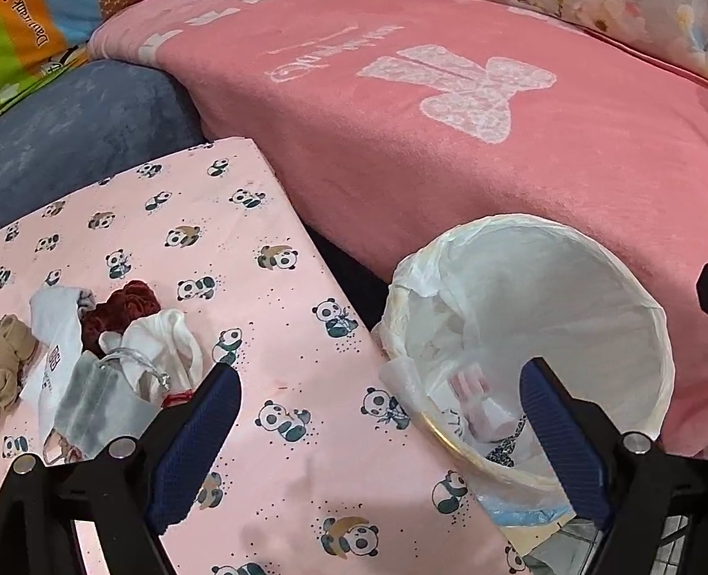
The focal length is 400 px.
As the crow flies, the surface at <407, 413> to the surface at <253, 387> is 10.6 cm.
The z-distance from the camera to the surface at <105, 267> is 32.4 cm.
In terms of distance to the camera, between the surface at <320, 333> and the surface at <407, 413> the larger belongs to the surface at <320, 333>.
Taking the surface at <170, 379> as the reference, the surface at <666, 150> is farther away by 16.0 cm.
